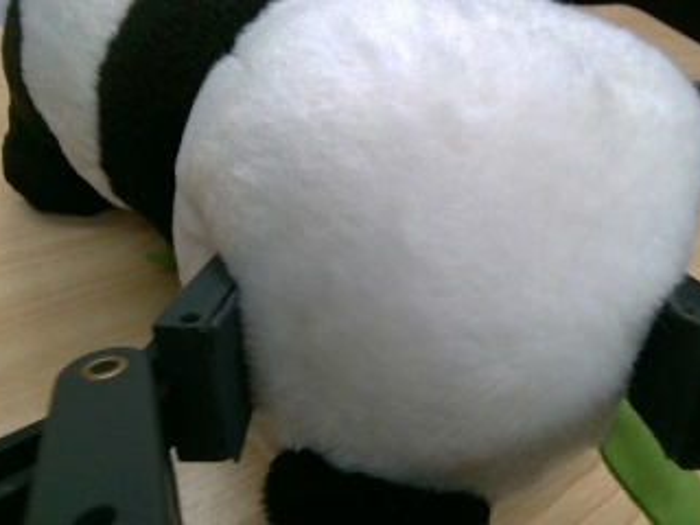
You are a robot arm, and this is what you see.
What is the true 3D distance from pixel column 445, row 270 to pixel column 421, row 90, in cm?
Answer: 2.6 cm
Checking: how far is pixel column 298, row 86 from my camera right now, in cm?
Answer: 7.2 cm
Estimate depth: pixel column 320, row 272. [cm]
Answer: 7.2 cm
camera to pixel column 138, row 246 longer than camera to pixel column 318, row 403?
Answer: yes
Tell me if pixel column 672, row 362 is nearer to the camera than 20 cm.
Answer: yes
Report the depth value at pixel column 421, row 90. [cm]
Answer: 6.8 cm
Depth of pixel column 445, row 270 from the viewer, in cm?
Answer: 6.7 cm
